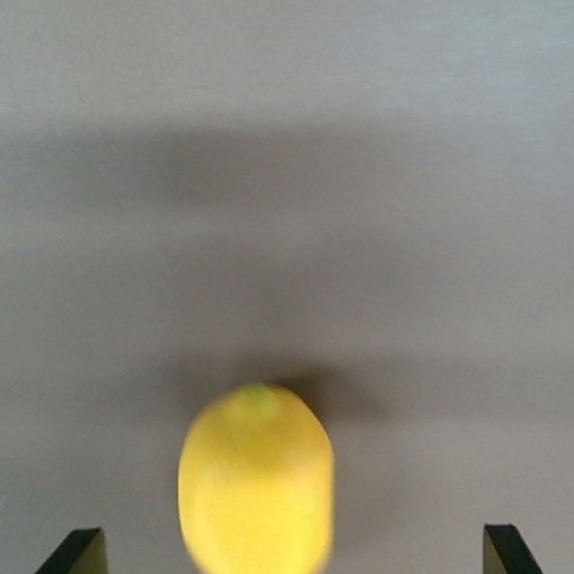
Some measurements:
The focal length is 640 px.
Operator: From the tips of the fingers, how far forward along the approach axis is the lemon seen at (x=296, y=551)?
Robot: 7 centimeters
